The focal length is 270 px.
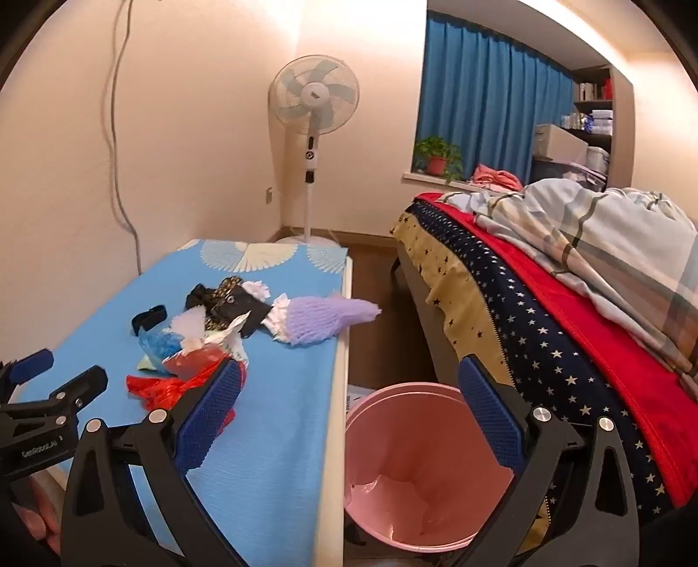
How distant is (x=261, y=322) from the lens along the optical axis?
0.39 meters

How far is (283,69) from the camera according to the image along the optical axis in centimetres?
94.1

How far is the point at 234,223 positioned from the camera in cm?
97.8

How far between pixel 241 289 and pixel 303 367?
6.70 inches

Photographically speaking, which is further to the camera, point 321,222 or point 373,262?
point 321,222

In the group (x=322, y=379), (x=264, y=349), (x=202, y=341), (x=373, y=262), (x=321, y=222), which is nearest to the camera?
(x=202, y=341)

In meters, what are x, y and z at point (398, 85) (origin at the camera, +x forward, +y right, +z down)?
(1.251, 0.295, -1.195)

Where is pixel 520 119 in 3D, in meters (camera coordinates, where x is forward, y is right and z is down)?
(1.725, 1.577, -1.534)

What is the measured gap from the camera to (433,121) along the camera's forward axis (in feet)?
6.10

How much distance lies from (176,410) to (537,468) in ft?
0.34

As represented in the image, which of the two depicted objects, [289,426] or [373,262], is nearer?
[289,426]

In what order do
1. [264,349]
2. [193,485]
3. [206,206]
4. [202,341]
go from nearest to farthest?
[193,485], [202,341], [264,349], [206,206]

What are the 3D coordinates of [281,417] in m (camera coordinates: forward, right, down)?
(0.259, -0.073, 0.142)

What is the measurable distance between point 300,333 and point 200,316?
0.16 meters

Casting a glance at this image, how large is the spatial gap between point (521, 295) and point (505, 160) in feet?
7.47

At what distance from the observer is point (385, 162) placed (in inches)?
58.81

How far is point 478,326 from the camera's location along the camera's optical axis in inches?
16.84

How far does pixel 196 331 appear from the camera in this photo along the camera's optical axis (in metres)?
0.34

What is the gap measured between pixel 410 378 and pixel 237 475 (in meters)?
0.68

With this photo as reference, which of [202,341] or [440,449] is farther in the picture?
[440,449]

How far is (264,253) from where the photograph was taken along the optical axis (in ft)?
2.10

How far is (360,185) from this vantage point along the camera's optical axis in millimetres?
1562

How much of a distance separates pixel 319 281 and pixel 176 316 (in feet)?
0.93
